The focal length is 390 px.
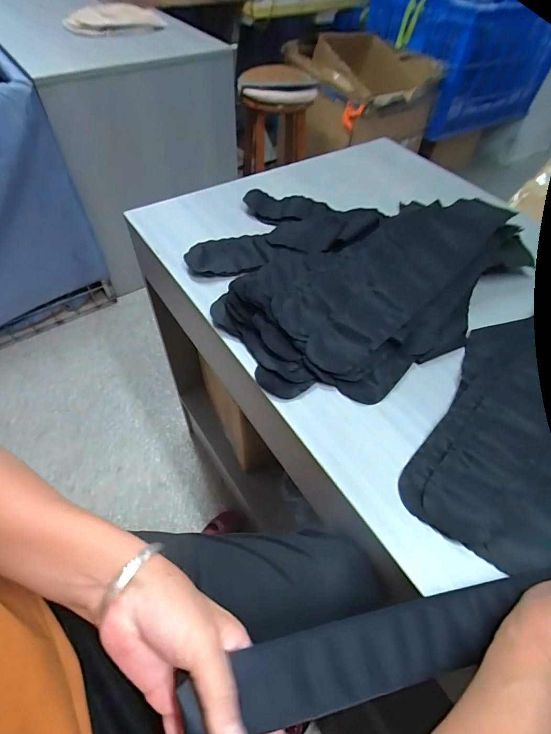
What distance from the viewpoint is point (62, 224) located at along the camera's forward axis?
1.051 meters

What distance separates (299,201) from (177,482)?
2.770ft

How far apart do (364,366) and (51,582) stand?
348mm

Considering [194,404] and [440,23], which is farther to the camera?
[440,23]

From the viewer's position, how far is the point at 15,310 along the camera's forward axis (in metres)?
1.138

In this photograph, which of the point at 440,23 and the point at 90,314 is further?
the point at 440,23

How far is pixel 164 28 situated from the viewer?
1.249 m

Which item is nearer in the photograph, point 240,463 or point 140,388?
point 240,463

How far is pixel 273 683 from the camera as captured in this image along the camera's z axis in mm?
256

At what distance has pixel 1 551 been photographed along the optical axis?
265mm

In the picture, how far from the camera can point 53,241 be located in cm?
106.1

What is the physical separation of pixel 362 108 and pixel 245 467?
144.2cm

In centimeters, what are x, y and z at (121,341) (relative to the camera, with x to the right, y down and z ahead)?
(-54.9, -9.3, 137.9)

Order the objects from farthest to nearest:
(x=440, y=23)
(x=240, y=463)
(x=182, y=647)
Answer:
(x=440, y=23), (x=240, y=463), (x=182, y=647)

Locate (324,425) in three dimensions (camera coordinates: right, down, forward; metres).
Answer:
(0.053, 0.063, 0.415)

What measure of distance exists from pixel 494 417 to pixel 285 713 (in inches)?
12.89

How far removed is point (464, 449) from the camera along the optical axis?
392mm

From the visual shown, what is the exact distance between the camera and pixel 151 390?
1281 mm

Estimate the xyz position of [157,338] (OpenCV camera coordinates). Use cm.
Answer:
(-42.0, -10.2, 137.3)

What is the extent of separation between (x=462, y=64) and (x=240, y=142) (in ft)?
3.466

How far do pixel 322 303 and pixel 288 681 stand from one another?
363 mm

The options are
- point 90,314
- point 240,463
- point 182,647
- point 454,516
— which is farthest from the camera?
point 90,314

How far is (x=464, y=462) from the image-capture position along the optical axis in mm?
385
